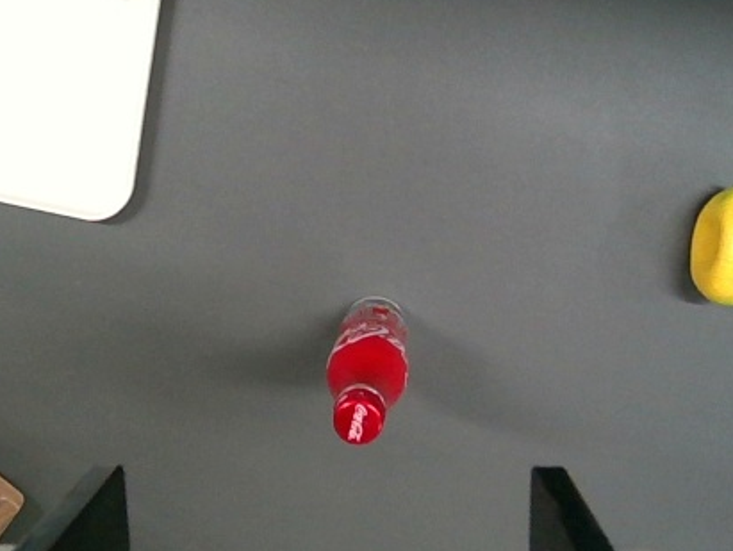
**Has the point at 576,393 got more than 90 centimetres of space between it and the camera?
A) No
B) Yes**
A

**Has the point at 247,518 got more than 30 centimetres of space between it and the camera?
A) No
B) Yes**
B

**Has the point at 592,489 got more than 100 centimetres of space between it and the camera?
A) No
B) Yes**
A

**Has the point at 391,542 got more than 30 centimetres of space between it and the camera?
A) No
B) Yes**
B

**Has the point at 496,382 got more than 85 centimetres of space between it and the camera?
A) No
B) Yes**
A

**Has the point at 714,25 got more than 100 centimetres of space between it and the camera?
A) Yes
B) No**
B

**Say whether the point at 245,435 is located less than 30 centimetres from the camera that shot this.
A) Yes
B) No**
B

